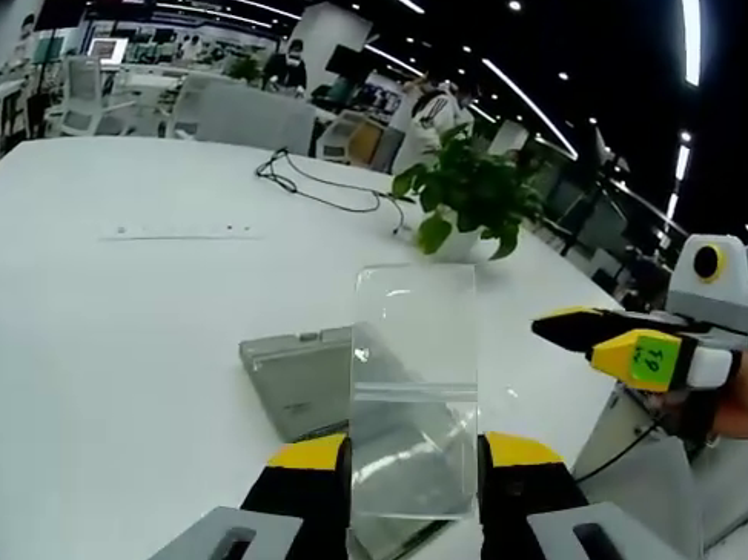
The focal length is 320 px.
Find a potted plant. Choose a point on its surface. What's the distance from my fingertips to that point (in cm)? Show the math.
Where the fingertips would meet: at (419, 445), depth ~ 11.6 cm
Potted plant: at (473, 195), depth ~ 64.8 cm
Ahead = object depth - fingertip depth = 64.8 - 11.6 = 53.2 cm
Right of the fingertips ~ 12.8 cm
Down from the fingertips ~ -26.5 cm
Distance = sqrt(ahead**2 + right**2 + down**2) = sqrt(53.2**2 + 12.8**2 + (-26.5)**2) = 60.8 cm
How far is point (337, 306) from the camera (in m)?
0.449
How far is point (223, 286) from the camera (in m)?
0.367
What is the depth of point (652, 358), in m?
0.109
